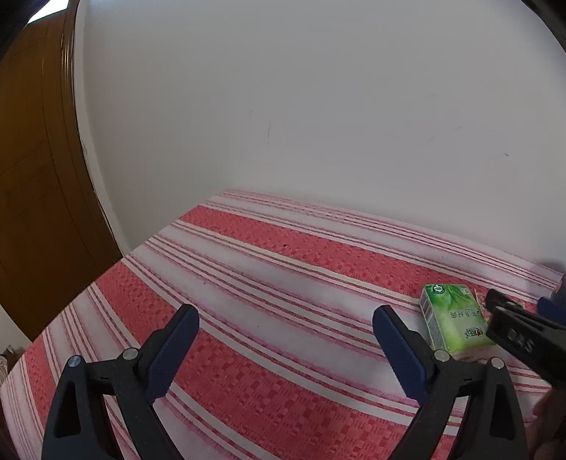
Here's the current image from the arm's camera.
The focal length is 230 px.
- How far away does the surface at [450, 300] sit from the point where this was shot?
- approx. 15.6 centimeters
- What depth would a depth sensor at the camera report for the white wall at [319, 99]? If it isn't there, say not visible.
- approx. 30.1 centimeters
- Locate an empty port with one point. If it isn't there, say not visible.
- not visible
- The surface at [160, 348] is how far from the camera?
- approx. 6.6 centimeters
- is there a red-and-white striped cloth here
Answer yes or no.
- yes
